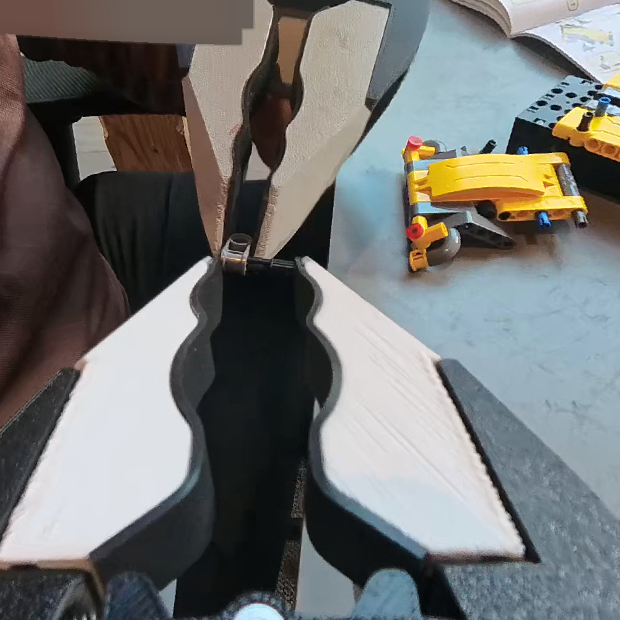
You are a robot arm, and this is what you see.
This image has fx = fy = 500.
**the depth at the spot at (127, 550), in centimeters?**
6.2 centimeters.

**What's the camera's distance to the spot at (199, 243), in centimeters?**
41.2 centimeters.

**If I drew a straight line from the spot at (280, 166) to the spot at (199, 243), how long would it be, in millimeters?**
272 millimeters.

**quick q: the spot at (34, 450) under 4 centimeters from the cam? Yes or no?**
No.

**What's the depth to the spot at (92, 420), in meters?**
0.079 meters.

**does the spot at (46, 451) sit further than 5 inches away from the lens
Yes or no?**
No.

